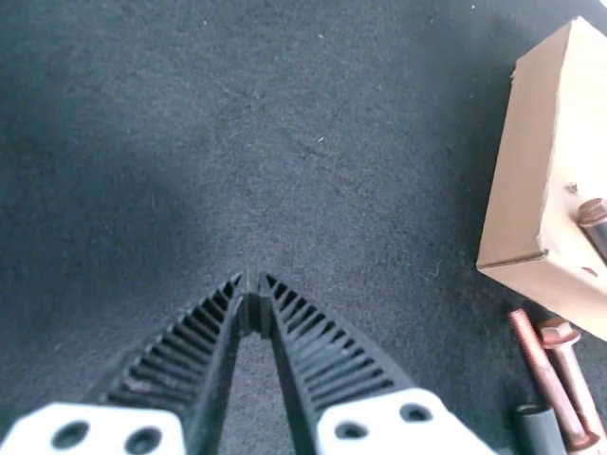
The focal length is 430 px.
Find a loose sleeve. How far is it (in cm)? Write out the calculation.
Pixel: (540, 431)
Edges: (520, 434), (559, 426)
Span in pixels = √((559 − 520)² + (434 − 426)²) = 40 px
Actual span ≈ 1.6 cm
Distance = focal length × actual span ÷ span in pixels = 430 × 1.6 ÷ 40 = 17.2 cm
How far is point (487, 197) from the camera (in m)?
0.229
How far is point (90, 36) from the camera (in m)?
0.176
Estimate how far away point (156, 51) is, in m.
0.182
